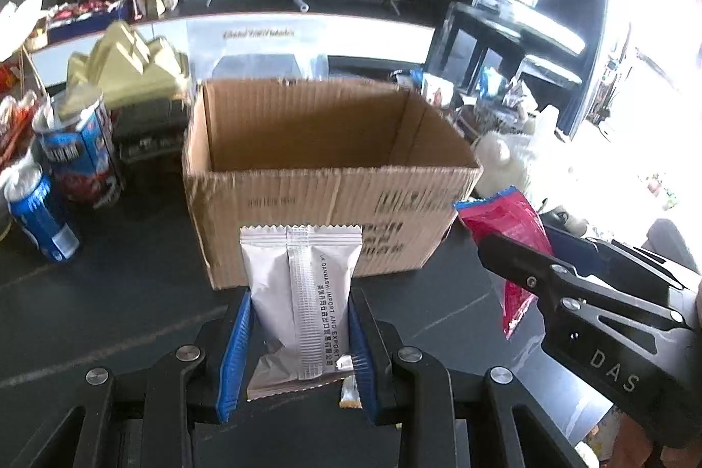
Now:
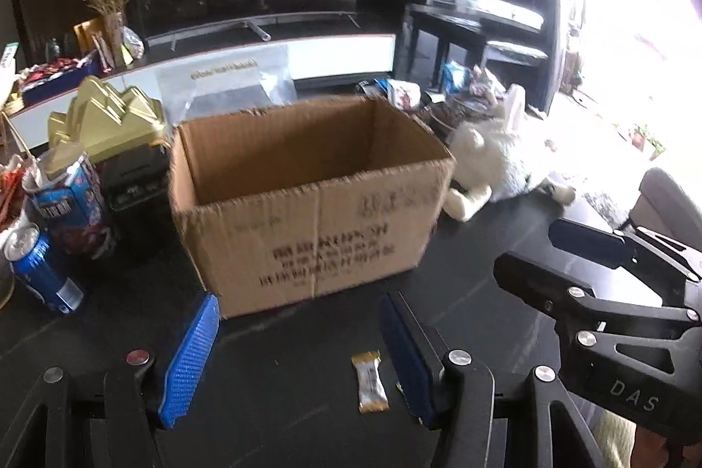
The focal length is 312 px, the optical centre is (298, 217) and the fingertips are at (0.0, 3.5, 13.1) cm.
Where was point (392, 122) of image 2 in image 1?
[423, 118]
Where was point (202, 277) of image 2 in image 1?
[203, 246]
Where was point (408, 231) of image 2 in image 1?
[421, 233]
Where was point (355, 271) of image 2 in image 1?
[359, 264]
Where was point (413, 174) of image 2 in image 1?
[439, 177]
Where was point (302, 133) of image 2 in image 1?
[330, 112]
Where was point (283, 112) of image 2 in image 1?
[313, 87]
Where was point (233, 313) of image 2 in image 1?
[228, 285]
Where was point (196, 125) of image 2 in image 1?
[221, 86]
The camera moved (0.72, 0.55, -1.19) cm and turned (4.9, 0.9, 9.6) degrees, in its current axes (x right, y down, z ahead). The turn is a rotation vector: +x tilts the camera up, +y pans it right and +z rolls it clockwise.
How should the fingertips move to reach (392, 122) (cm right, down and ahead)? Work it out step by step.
Same point in image 1: (423, 118)
Lens distortion: too large to triangulate
Estimated depth ≈ 32.7 cm
Right of the camera ≈ 10.5 cm
Down from the camera ≈ -10.6 cm
From the fingertips = (right, down, depth) - fingertips = (10.5, -10.6, 32.7) - (0.0, 3.5, 13.1) = (10.5, -14.1, 19.6) cm
Between the fingers? no
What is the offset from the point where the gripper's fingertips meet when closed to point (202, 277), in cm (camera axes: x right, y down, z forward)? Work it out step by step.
Same point in image 1: (203, 246)
Lens distortion: too large to triangulate
Estimated depth ≈ 24.6 cm
Right of the camera ≈ -7.9 cm
Down from the camera ≈ 5.0 cm
From the fingertips = (right, down, depth) - fingertips = (-7.9, 5.0, 24.6) - (0.0, 3.5, 13.1) = (-7.9, 1.5, 11.5) cm
Between the fingers? no
